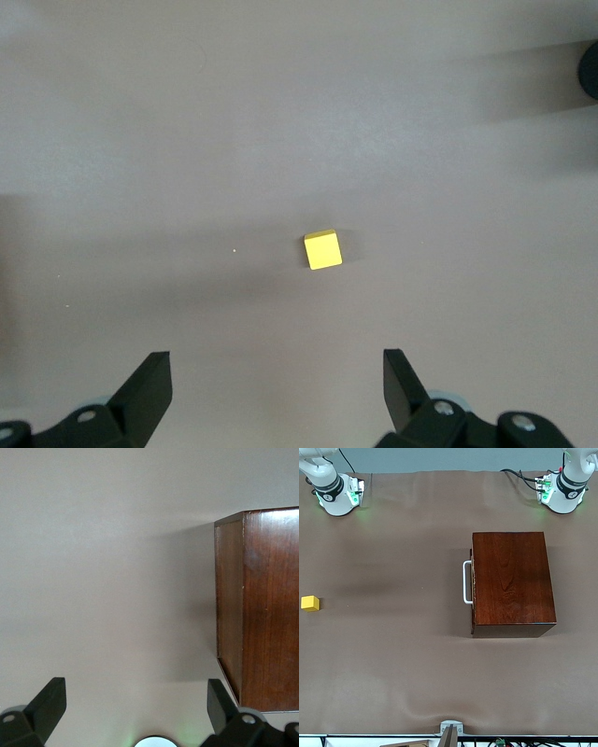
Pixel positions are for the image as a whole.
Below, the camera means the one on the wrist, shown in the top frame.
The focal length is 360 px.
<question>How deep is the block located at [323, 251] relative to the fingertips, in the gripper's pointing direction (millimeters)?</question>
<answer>It's 388 mm.</answer>
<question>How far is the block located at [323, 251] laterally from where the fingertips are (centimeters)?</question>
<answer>Probably 4.9 cm right.</answer>
